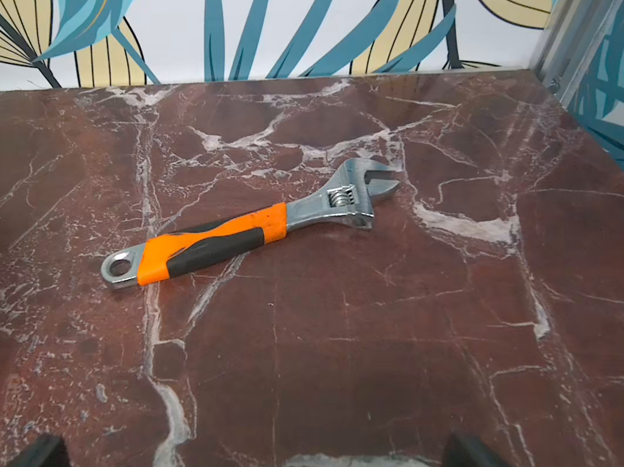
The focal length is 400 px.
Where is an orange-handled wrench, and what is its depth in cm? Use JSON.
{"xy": [182, 252], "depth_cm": 23.7}
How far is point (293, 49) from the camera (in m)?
0.418
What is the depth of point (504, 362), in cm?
20.0
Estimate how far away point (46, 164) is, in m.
0.324
